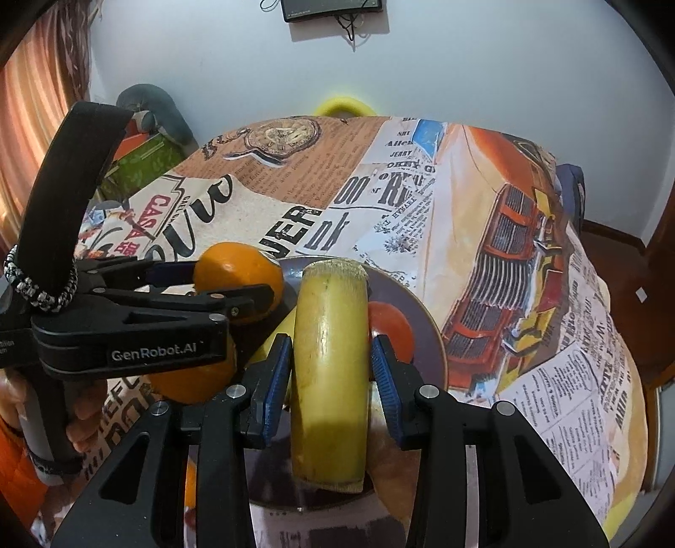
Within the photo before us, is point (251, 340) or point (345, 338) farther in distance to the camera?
point (251, 340)

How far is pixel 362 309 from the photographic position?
0.404 ft

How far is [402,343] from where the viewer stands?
0.456 feet

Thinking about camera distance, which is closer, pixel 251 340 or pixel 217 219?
pixel 251 340

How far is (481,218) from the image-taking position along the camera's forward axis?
226 millimetres

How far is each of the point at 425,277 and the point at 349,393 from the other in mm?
137

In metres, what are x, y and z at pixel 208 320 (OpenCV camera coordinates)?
(-0.046, 0.016, 0.091)

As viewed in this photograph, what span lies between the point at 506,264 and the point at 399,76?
3.368 feet

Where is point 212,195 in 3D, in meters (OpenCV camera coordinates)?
(-0.150, -0.107, 0.298)

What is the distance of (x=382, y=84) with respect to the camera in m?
0.853

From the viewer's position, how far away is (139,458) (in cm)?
4.6

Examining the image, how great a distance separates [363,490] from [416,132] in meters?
0.433

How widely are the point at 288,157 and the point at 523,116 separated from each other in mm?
1110

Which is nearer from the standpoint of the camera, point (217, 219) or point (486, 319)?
point (486, 319)

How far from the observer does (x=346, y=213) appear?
0.916 feet

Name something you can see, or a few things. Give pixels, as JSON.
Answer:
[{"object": "red fruit", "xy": [392, 329]}]

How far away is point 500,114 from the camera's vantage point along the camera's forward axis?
77.1cm

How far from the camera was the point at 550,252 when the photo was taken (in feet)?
0.640
